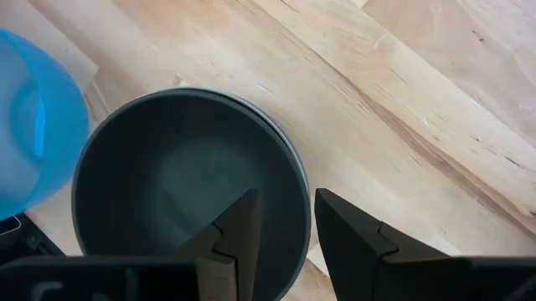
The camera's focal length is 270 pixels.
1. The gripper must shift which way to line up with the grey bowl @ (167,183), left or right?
Left, I think.
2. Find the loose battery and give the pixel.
I don't see any loose battery in this image.
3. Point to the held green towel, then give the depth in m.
I don't see any held green towel in this image.
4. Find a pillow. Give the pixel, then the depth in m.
I can't find the pillow in this picture.
